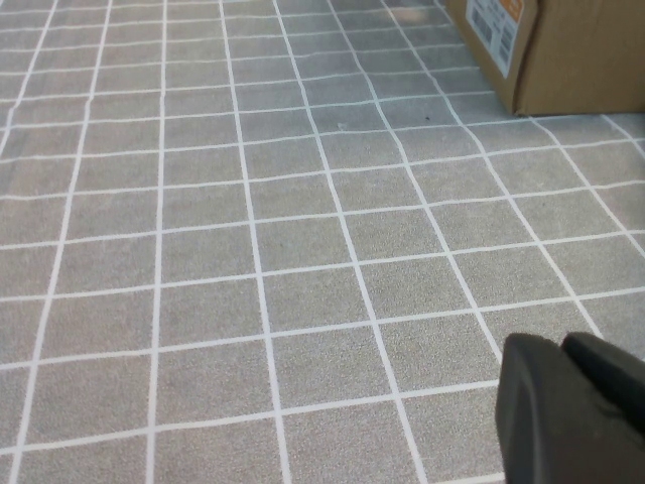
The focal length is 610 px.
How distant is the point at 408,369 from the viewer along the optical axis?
258 mm

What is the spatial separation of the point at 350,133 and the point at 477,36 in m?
0.144

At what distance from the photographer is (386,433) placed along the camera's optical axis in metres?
0.236

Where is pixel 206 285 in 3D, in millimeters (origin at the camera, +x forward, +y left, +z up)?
(292, 54, -14)

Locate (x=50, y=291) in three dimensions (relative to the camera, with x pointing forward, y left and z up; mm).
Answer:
(289, 125, -17)

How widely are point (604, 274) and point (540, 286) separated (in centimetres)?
3.4

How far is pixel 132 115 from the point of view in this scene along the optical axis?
0.405 meters

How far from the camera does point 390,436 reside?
235 mm

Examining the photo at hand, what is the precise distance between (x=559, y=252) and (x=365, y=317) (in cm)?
11.0

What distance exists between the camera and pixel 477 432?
0.237 m

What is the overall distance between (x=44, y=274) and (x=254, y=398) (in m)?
0.127

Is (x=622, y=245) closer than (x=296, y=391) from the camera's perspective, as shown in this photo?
No

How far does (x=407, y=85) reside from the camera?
438 mm

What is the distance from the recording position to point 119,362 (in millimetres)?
259

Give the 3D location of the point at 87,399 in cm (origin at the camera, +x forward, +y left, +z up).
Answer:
(24.6, 9.2, -5.8)

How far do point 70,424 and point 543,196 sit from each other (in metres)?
0.265

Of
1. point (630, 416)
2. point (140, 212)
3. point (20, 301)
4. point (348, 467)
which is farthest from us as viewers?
point (140, 212)

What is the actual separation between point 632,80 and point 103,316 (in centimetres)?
34.8

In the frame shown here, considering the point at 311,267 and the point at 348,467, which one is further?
the point at 311,267

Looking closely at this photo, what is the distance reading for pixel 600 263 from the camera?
30.6 cm

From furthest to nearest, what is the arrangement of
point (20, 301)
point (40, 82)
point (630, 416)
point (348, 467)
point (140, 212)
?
point (40, 82) > point (140, 212) > point (20, 301) > point (348, 467) > point (630, 416)

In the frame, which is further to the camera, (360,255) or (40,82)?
(40,82)

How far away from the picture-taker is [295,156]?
37.2cm
